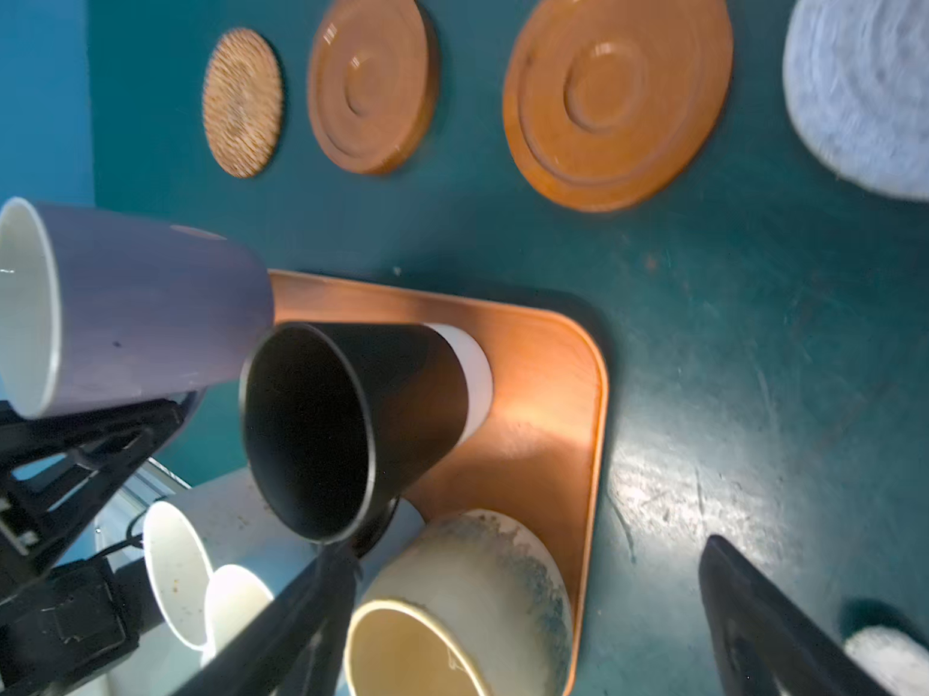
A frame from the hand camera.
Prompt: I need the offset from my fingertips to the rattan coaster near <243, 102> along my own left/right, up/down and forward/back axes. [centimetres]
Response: The move is 22.1 centimeters left, 9.6 centimeters up and 31.4 centimeters forward.

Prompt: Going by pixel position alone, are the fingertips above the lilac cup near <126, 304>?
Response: No.

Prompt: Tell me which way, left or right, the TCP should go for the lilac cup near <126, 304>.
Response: That's left.

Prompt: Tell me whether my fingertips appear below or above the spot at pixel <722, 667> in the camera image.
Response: The fingertips appear above the spot at pixel <722, 667> in the camera image.

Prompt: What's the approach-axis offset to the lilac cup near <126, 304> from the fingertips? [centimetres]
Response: Approx. 9.9 centimeters.

